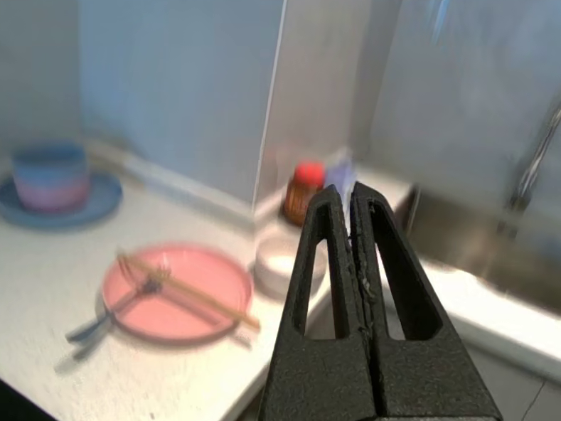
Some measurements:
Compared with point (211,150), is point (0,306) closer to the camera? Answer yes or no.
Yes

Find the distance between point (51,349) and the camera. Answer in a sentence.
The distance from the camera to point (51,349) is 55.6 cm.

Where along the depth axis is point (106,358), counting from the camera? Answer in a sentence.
Point (106,358) has a depth from the camera of 55.5 cm.

